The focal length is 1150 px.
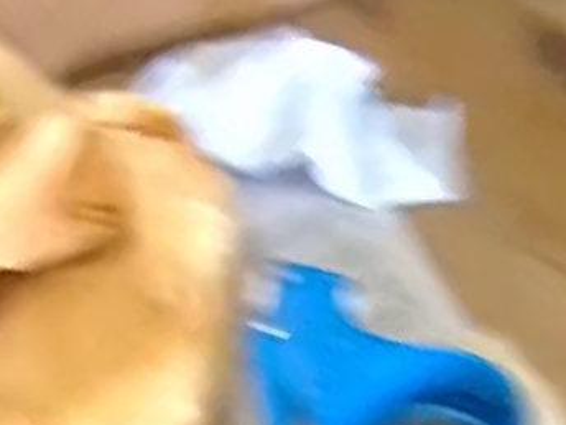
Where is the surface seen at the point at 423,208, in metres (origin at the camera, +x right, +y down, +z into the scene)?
(0.075, -0.002, 0.609)

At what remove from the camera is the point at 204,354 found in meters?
0.512

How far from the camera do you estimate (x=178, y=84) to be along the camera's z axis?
0.658 metres

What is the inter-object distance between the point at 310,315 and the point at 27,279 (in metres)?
0.163

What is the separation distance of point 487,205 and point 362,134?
0.081 m

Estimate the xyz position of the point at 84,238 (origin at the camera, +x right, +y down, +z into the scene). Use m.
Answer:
(-0.100, 0.013, 0.595)

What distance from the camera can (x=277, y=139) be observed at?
24.91 inches

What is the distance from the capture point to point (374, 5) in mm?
820

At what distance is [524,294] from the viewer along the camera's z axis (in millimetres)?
561

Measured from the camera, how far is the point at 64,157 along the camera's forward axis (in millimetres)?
569

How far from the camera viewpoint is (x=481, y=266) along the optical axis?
1.893 ft

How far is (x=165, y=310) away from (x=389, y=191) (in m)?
0.152

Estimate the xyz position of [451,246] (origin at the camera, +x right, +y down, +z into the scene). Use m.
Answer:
(0.087, 0.017, 0.589)

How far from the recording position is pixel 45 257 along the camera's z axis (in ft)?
1.911

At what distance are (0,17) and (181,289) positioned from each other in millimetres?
240

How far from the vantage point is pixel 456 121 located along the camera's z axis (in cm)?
65.4

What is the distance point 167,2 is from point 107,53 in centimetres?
4.9
